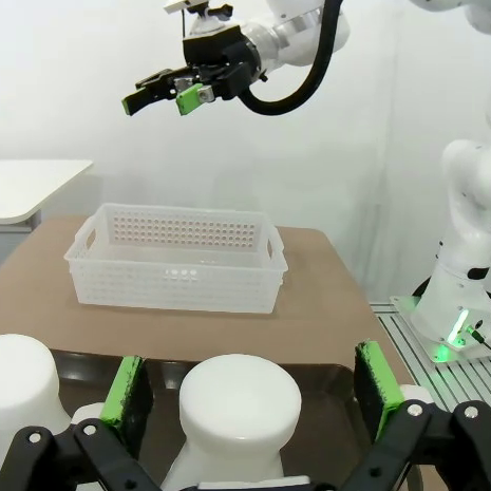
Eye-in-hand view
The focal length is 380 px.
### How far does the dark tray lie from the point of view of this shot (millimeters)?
around 317 mm

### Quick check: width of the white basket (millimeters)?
around 288 mm

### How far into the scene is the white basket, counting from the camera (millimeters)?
around 668 mm

